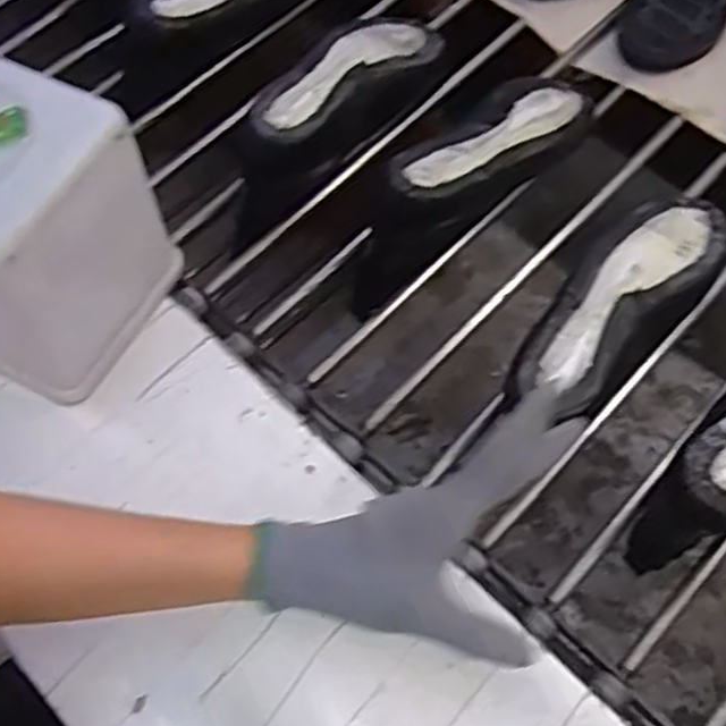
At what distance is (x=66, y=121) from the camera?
48.3 centimetres

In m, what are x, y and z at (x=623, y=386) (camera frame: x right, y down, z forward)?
(0.191, 0.018, 0.631)

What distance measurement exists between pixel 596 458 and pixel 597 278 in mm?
230

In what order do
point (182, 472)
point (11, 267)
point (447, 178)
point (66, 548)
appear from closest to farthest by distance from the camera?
1. point (66, 548)
2. point (11, 267)
3. point (182, 472)
4. point (447, 178)

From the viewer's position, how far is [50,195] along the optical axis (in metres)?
0.467

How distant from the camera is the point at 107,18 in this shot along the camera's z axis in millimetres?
812

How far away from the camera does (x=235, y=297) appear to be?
66.0cm

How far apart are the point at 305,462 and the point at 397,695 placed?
0.514ft

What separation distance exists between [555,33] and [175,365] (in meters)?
0.497

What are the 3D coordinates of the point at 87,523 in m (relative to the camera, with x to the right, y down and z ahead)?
(-0.134, 0.078, 0.402)

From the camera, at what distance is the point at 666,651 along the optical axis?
68.6cm

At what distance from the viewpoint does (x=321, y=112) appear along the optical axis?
660mm

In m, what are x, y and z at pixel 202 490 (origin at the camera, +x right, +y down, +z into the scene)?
(-0.107, 0.085, 0.551)

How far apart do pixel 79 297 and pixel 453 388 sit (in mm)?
396

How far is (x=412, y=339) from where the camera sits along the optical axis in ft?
2.820

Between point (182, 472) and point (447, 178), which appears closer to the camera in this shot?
point (182, 472)

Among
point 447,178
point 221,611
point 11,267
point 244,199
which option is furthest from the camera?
point 244,199

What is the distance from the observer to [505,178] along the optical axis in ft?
2.161

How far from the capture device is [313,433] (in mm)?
565

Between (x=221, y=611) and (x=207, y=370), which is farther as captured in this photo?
(x=207, y=370)

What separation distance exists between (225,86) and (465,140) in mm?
259

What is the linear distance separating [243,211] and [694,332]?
0.455m

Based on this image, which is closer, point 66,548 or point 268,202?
point 66,548
